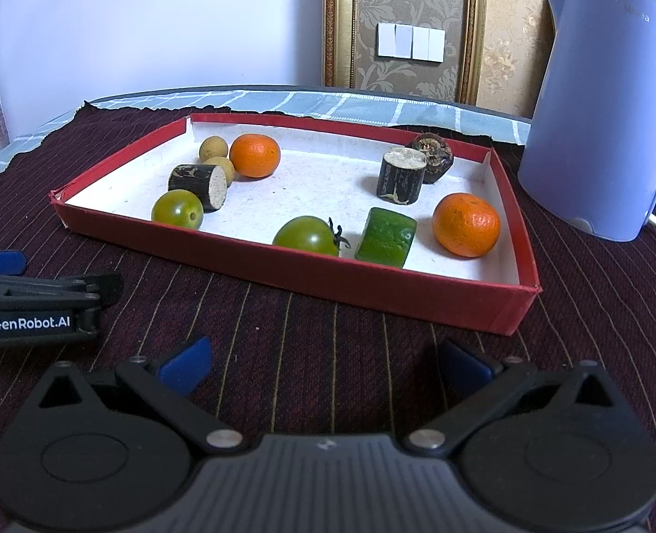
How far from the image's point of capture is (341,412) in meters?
0.132

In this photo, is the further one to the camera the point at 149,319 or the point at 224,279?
the point at 224,279

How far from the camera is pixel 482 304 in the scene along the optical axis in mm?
147

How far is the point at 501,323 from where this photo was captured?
0.498 ft

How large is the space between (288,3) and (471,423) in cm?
99.4

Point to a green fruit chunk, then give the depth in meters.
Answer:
(386, 236), 0.175 meters

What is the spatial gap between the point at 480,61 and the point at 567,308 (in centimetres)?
84.1

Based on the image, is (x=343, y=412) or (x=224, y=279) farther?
(x=224, y=279)

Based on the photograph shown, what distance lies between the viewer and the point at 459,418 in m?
0.063

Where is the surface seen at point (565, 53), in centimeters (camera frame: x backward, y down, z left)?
(-20.1, -18.1, -20.5)

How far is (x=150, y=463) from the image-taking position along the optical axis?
4.6 cm

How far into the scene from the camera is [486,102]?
85.2cm

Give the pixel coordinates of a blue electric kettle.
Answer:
(611, 115)

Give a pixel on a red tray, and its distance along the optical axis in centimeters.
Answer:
[384,293], 16.0 centimeters

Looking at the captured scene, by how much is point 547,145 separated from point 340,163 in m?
0.194

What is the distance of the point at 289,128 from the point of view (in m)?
0.317

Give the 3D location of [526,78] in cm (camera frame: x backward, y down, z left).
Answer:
(-79.1, -55.7, -59.4)

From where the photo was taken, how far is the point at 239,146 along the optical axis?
0.266 m

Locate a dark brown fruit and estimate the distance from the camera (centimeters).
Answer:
[435, 152], 26.5 centimeters

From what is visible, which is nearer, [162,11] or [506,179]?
[506,179]

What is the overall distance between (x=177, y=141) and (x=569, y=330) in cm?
38.1
